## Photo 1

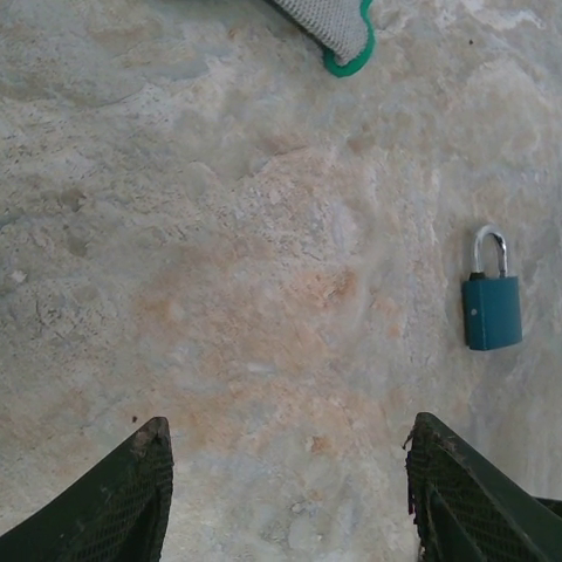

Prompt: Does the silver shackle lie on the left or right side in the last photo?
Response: Right.

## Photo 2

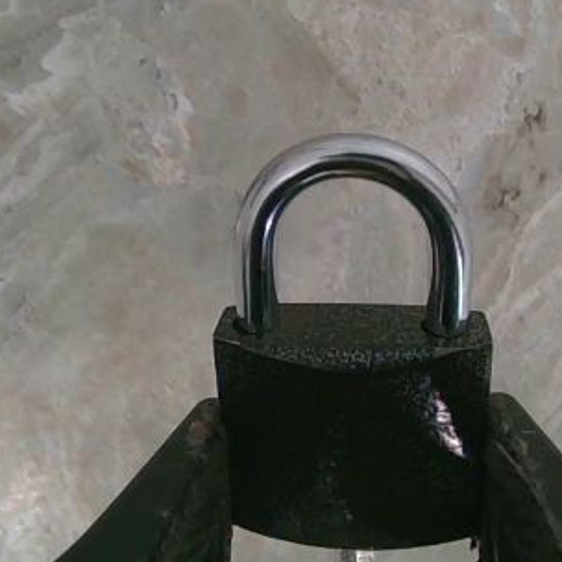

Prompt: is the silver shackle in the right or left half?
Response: Right.

